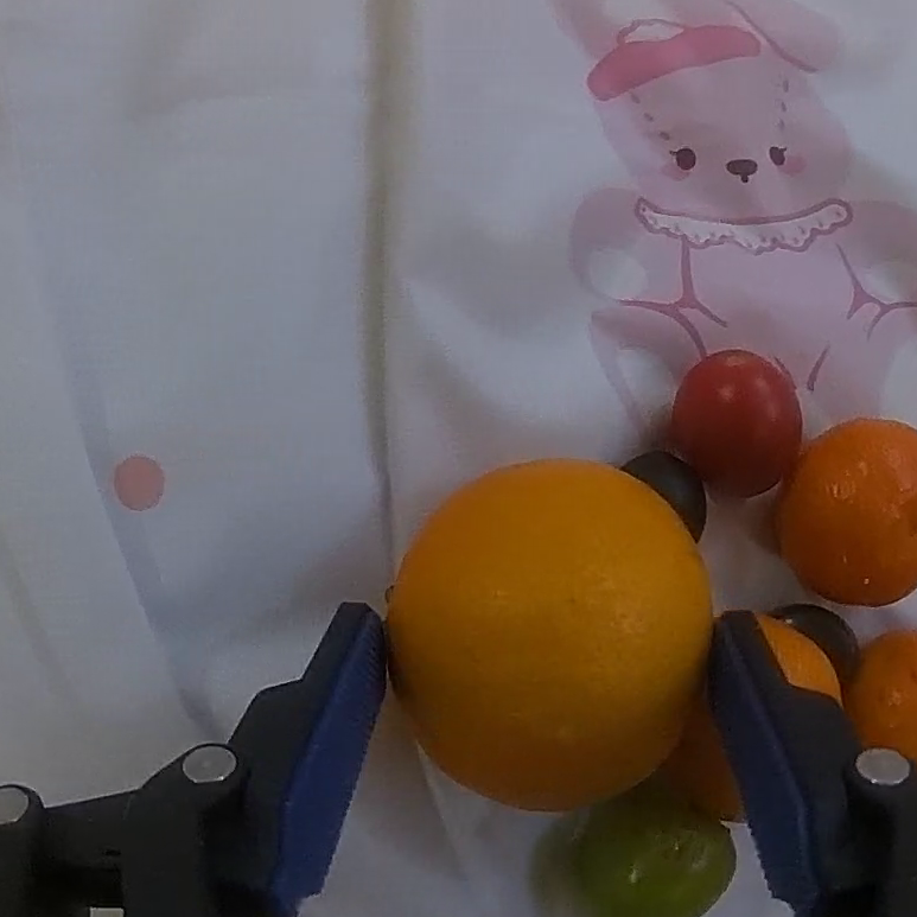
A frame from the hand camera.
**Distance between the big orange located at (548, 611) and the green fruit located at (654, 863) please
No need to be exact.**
7 cm

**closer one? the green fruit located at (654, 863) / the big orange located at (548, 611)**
the big orange

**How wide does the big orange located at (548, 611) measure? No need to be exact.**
5 cm

